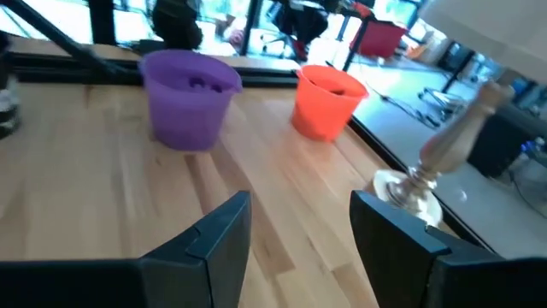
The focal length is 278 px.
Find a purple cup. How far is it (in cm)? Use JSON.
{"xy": [188, 97], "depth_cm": 38.4}
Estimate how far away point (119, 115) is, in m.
0.478
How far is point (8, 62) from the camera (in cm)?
34.2
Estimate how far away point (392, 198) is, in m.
0.455
